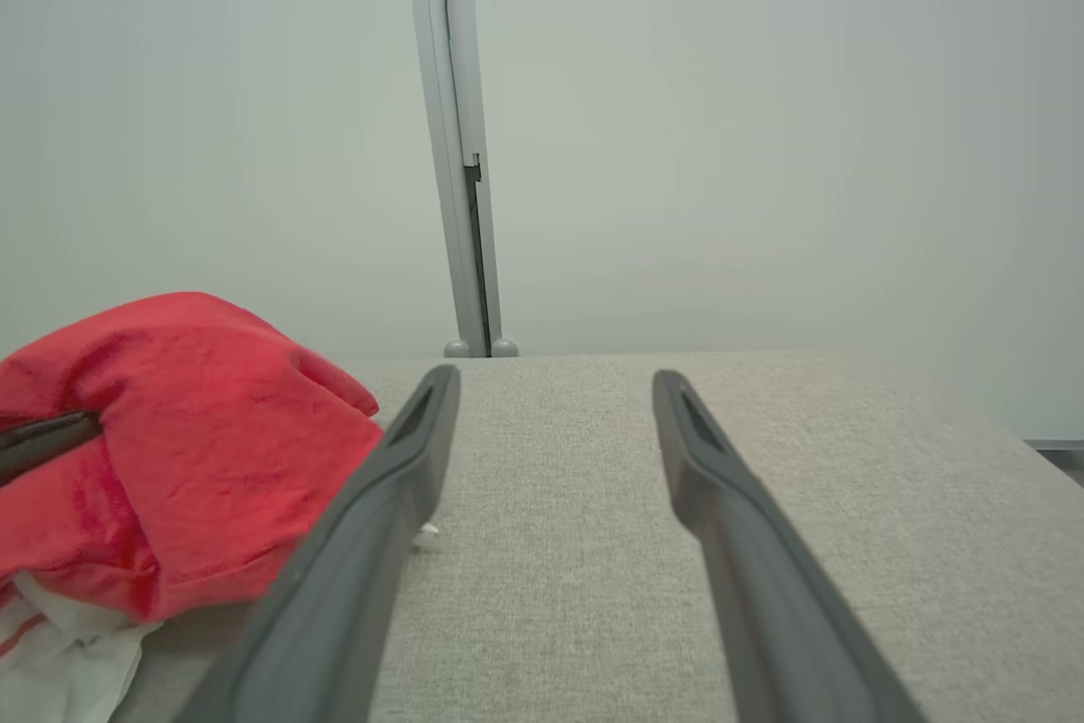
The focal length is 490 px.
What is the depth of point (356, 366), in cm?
43.3
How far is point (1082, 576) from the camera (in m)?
0.22
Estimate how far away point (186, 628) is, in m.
0.20
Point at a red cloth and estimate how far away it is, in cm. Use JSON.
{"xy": [157, 523], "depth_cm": 16.2}
